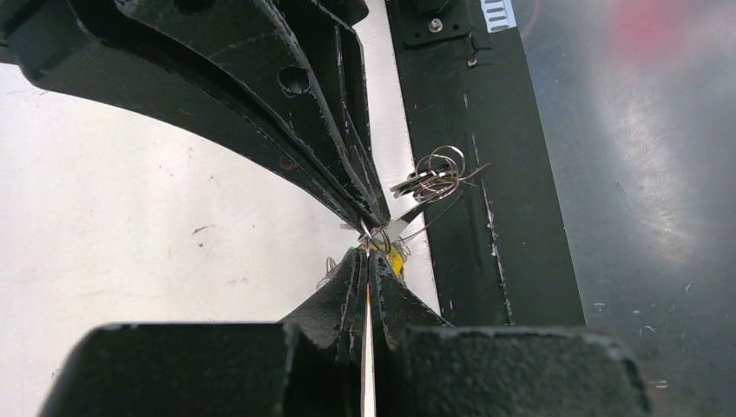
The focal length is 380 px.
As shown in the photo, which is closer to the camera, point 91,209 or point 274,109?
point 274,109

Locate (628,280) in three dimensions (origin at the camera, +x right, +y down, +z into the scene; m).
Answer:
(0.234, 0.062, 0.340)

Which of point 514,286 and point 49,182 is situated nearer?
point 514,286

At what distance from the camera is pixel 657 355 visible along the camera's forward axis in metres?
0.330

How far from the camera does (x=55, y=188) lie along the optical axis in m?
0.418

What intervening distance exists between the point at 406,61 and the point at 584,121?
0.607 ft

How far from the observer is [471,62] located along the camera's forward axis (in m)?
0.378

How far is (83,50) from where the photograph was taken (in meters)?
0.075

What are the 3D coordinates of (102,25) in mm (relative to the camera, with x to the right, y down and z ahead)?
(-55, -38, 76)

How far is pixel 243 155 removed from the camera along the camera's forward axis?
0.396 ft

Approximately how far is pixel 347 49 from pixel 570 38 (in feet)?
1.071

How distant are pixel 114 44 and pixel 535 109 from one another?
0.365 metres

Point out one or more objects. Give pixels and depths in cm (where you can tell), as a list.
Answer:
- keyring (375, 235)
- black strip (486, 218): 36.0 cm

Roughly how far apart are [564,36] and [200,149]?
395 mm

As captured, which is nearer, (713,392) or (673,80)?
(713,392)

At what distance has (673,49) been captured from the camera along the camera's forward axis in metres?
0.362

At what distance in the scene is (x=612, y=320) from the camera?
0.337 meters

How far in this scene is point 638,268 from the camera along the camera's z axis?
34.0 cm
